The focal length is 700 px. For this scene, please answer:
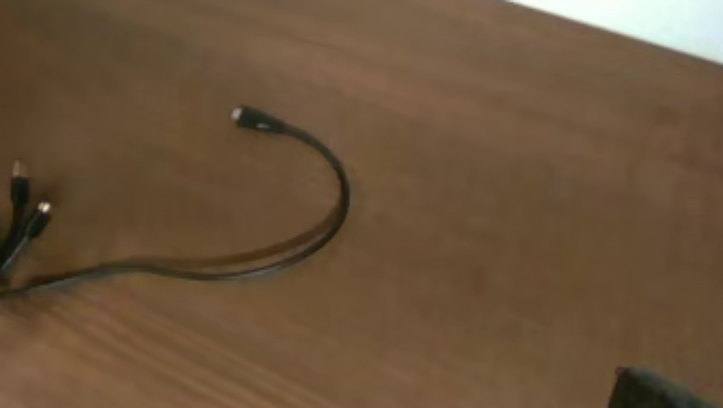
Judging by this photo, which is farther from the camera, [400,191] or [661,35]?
[661,35]

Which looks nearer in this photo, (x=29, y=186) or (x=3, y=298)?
(x=3, y=298)

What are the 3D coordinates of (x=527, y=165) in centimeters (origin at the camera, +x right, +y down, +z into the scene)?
(13.0, -3.2, 58.2)

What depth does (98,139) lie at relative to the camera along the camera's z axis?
559 mm

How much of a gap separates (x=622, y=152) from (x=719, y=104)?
10.1cm

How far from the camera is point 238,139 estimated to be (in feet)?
1.87

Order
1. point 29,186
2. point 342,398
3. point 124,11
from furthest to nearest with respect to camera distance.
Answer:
point 124,11 > point 29,186 > point 342,398

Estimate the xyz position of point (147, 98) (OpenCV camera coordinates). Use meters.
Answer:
(-0.184, -0.090, 0.578)

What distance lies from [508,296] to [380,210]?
0.366ft

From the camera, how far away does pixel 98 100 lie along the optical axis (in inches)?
22.56

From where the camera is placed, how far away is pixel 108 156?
55.3cm

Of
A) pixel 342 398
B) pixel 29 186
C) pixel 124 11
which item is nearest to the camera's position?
pixel 342 398

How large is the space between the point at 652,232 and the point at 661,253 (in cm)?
1.7

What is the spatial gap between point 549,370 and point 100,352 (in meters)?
0.32

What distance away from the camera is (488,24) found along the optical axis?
0.64 meters

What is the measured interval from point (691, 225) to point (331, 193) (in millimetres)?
275

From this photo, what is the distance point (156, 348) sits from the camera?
49.4 centimetres

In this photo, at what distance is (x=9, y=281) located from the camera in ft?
1.65

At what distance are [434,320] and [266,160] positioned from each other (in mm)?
179

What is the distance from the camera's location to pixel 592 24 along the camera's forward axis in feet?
2.12

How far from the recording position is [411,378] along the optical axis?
50.4 cm

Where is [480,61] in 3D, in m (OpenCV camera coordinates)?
(0.101, -0.125, 0.621)

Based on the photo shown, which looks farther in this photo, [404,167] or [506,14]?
[506,14]
